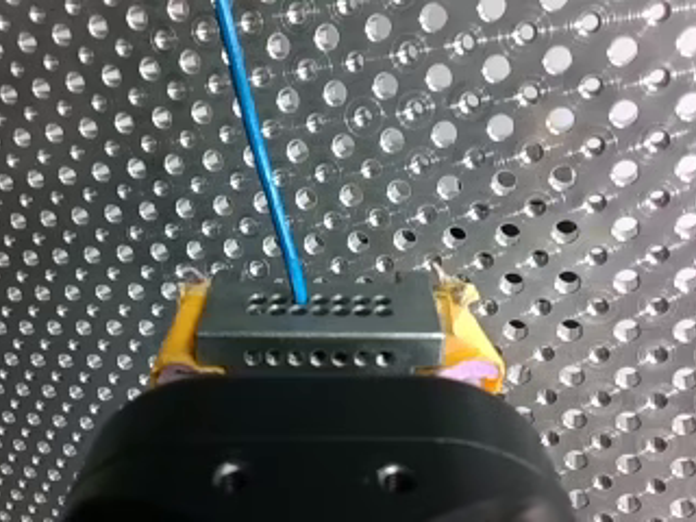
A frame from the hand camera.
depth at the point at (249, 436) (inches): 3
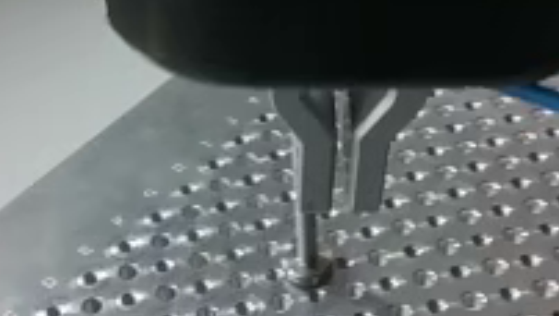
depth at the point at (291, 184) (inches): 15
